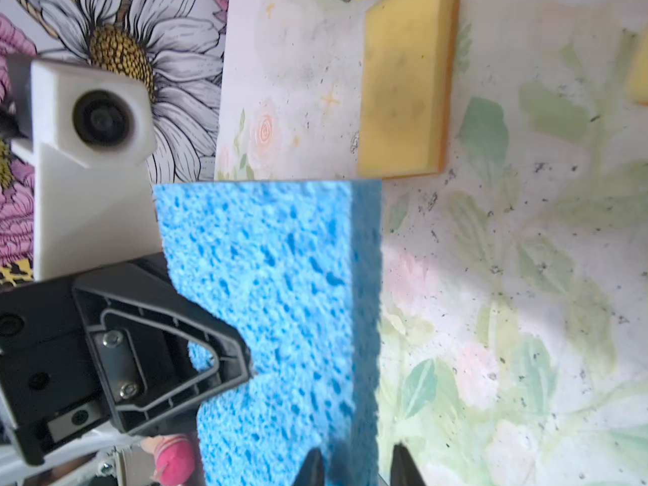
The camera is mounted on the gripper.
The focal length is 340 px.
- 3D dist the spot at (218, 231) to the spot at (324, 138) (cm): 26.0
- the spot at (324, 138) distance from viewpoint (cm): 34.6
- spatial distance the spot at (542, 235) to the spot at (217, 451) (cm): 18.5
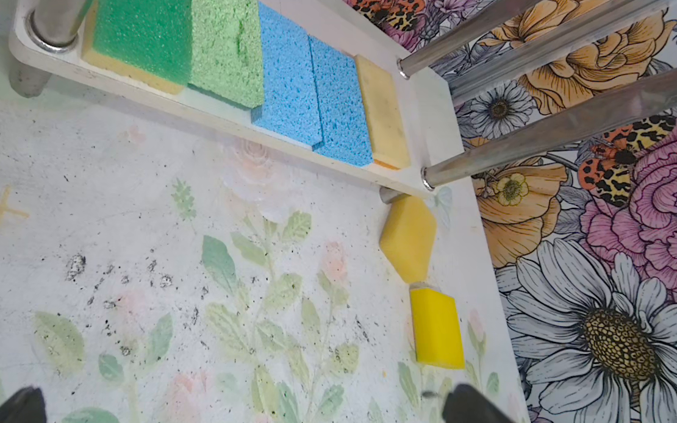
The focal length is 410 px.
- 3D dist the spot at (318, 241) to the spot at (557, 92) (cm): 67.3
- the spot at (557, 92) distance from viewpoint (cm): 90.8
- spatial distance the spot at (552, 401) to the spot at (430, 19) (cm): 66.7
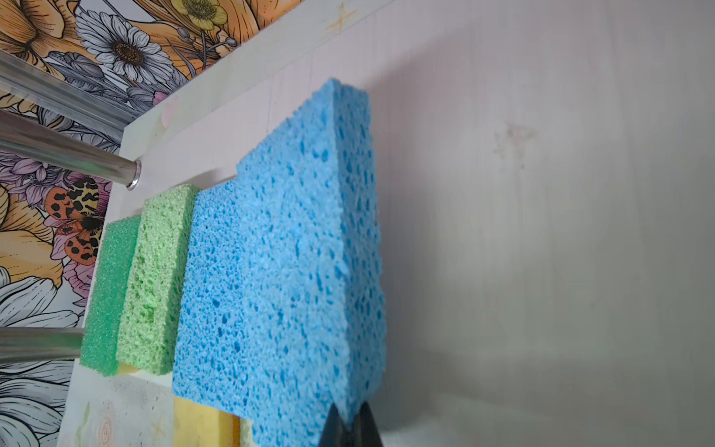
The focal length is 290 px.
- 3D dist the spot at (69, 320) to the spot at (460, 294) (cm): 70.1
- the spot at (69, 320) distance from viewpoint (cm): 50.3
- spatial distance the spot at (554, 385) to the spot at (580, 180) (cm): 5.9
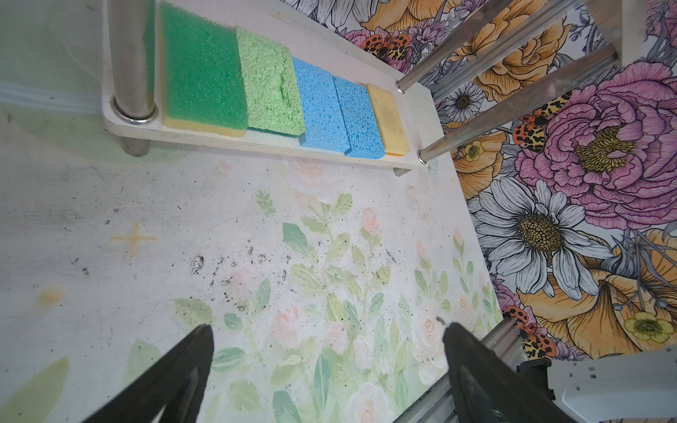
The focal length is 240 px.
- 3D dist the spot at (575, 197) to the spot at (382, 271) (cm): 58.0
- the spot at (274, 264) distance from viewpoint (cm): 30.3
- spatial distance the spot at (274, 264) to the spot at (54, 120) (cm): 24.6
